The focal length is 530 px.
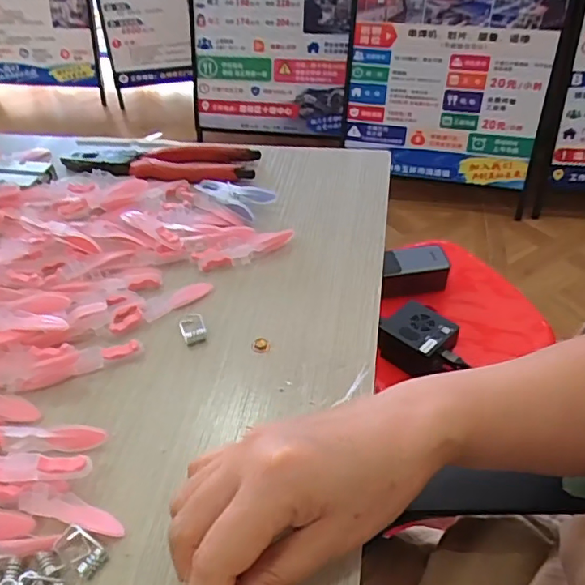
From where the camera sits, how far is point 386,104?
1607 mm

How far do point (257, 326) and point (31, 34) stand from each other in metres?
2.678

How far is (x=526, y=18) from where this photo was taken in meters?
1.546

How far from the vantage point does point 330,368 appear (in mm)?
326

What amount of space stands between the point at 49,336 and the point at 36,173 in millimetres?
222

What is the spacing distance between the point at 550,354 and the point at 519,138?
1.461 m

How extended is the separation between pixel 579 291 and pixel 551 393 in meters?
1.250

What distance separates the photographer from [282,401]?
31.1 centimetres

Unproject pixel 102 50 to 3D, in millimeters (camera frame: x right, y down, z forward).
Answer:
(-837, -1065, 2351)

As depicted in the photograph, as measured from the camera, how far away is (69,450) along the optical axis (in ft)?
0.964

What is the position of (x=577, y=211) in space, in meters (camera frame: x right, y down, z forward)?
(0.896, -0.256, 1.679)

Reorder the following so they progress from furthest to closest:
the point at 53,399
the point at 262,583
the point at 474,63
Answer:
the point at 474,63 → the point at 53,399 → the point at 262,583

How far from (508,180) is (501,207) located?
0.282 ft

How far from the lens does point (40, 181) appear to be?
489 mm

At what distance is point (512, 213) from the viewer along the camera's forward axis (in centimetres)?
166.9

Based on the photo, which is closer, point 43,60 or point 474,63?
point 474,63

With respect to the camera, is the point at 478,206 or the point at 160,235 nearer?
the point at 160,235

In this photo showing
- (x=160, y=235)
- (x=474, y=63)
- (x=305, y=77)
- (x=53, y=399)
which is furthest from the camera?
(x=305, y=77)

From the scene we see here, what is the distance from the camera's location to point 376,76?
5.279 ft

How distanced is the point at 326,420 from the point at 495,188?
1579 millimetres

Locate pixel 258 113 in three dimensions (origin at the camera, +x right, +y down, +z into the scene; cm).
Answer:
(-12.2, -64.7, 193.2)

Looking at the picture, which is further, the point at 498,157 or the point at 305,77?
the point at 305,77

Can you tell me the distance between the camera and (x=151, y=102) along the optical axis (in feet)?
8.627
